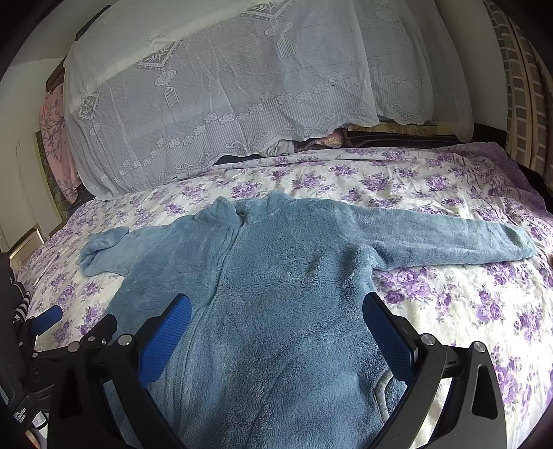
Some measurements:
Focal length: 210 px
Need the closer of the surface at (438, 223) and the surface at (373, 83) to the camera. Closer: the surface at (438, 223)
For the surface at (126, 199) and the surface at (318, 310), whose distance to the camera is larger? The surface at (126, 199) is further away.
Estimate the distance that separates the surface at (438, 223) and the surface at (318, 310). Around 0.236 m.
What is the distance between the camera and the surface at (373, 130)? I'd estimate 0.581 m.
